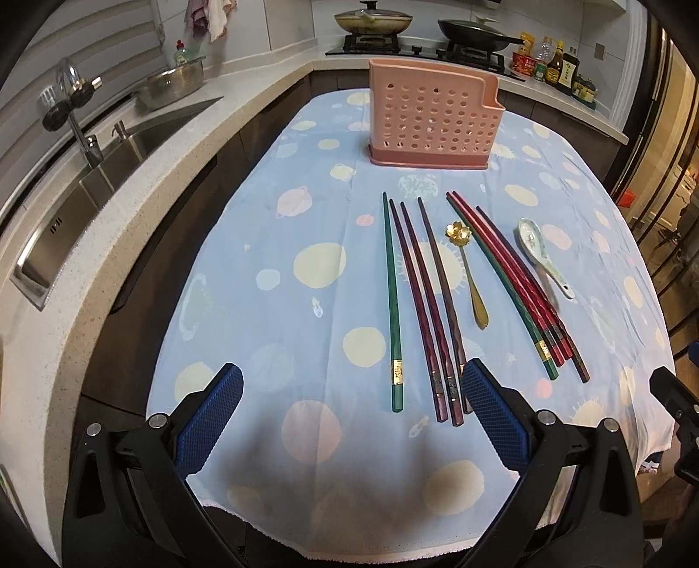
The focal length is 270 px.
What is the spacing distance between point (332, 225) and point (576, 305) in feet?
0.95

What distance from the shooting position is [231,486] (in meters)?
0.14

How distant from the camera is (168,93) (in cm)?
52.5

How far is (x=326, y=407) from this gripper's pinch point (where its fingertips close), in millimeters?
79

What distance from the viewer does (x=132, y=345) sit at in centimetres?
24.7

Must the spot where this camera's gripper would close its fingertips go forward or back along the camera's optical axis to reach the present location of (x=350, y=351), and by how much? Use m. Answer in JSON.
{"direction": "forward", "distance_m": 0.077}

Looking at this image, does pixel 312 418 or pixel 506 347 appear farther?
pixel 506 347

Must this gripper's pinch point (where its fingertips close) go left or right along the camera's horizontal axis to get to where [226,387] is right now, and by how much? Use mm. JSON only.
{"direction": "left", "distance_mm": 49}

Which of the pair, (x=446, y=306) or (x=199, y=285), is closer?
(x=446, y=306)

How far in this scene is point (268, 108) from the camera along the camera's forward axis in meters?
0.51

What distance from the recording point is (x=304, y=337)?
214 mm

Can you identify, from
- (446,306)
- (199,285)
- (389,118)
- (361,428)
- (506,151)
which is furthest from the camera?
(506,151)

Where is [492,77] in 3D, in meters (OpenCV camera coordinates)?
(0.202, -0.293, 0.258)

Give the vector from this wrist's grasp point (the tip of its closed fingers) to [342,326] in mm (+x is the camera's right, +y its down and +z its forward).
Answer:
(-6, 0, 89)

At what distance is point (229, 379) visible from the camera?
0.10 meters

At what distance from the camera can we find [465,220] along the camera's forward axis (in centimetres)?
28.1

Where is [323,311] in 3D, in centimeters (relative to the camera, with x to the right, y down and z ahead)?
(-2.2, 2.4, 22.7)

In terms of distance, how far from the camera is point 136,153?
1.724 ft

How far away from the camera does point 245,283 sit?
24.5 cm

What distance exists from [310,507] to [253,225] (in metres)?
0.28

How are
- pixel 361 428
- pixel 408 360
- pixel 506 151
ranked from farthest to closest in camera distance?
pixel 506 151, pixel 408 360, pixel 361 428

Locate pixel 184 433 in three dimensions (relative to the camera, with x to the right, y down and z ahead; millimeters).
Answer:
(-50, 45, 60)

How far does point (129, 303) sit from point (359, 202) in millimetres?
302

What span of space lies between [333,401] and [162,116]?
809 millimetres

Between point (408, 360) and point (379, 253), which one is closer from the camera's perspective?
point (408, 360)

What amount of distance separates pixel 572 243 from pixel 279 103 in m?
0.68
